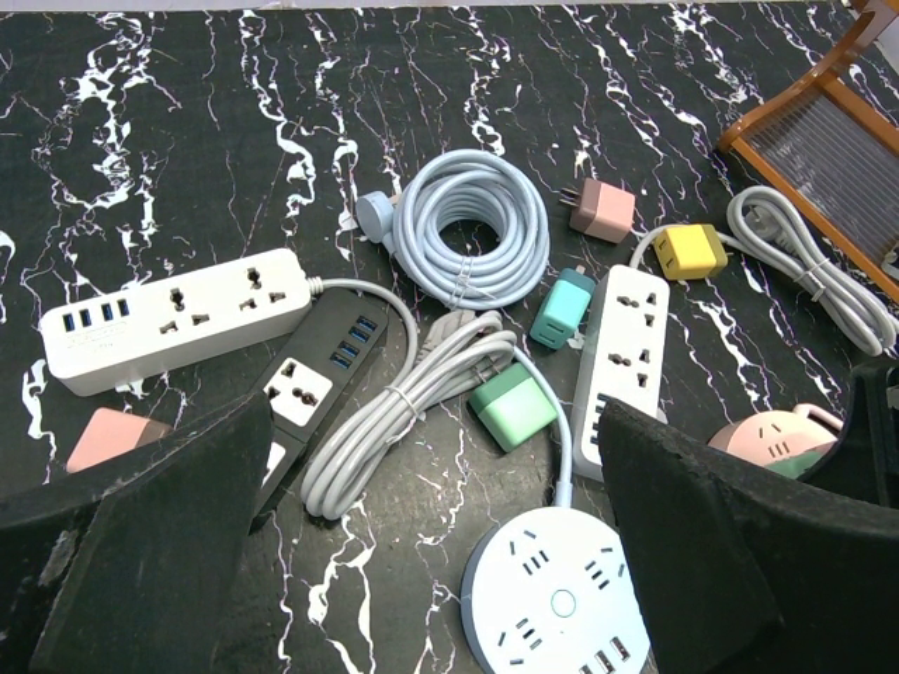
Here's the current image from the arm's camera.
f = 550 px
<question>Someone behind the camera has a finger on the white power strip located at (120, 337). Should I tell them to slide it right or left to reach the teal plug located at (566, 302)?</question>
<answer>right</answer>
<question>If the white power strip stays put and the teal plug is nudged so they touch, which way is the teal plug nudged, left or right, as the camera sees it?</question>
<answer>left</answer>
